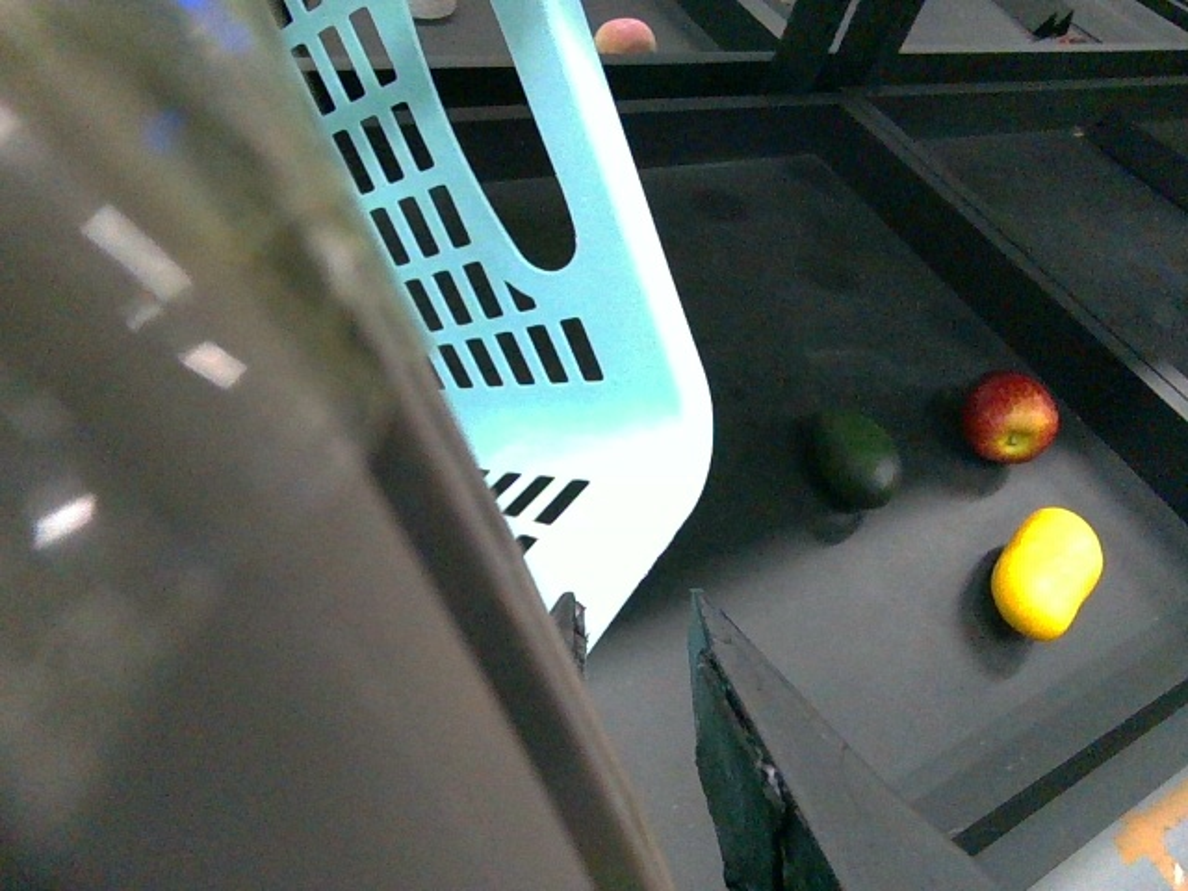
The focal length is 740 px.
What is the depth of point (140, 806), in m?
0.075
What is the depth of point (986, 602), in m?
0.560
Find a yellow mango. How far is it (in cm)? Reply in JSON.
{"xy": [1045, 572], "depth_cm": 54.0}
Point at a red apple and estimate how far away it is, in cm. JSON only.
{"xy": [1008, 413], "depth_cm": 62.0}
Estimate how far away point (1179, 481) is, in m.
0.658
